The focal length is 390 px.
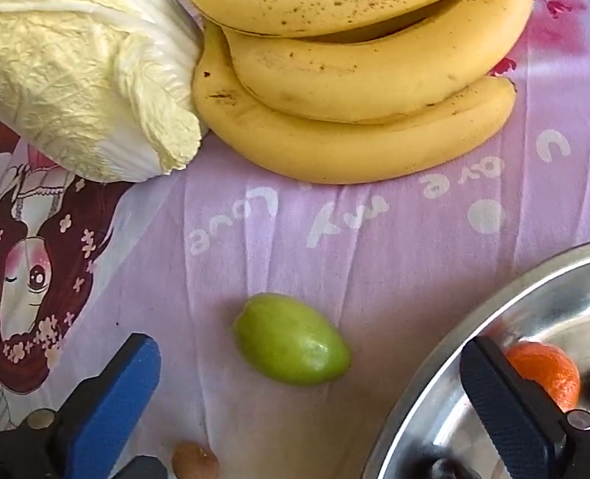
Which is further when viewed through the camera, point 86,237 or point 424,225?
point 86,237

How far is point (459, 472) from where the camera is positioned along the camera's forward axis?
13.3 cm

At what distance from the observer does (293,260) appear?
20.0cm

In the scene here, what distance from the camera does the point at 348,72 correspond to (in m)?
0.15

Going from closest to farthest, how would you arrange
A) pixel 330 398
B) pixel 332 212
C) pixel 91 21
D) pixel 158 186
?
pixel 91 21
pixel 330 398
pixel 332 212
pixel 158 186

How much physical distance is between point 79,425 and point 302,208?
158 mm

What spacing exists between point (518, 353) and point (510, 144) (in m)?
0.11

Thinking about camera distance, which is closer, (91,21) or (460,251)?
(91,21)

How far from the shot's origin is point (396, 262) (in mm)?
184

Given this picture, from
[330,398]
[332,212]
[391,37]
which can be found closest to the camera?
[391,37]

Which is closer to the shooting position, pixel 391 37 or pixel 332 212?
pixel 391 37

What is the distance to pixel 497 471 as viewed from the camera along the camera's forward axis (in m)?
0.14

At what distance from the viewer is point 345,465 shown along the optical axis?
0.533 ft

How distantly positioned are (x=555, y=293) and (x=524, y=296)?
0.063 feet

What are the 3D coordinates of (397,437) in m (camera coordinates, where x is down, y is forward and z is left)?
(0.077, 0.134, -0.039)

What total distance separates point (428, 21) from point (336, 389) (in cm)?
17.7

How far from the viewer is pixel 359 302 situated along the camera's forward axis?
0.18m

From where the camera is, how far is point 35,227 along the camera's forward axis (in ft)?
0.87

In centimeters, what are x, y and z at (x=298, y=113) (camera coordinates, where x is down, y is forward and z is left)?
(-5.6, 16.9, -0.1)

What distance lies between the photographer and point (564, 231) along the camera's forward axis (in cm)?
15.8

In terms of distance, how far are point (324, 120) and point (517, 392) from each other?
0.481ft

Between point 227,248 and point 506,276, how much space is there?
14.3 cm

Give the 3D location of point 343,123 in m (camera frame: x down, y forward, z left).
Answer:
(-0.056, 0.182, -0.023)
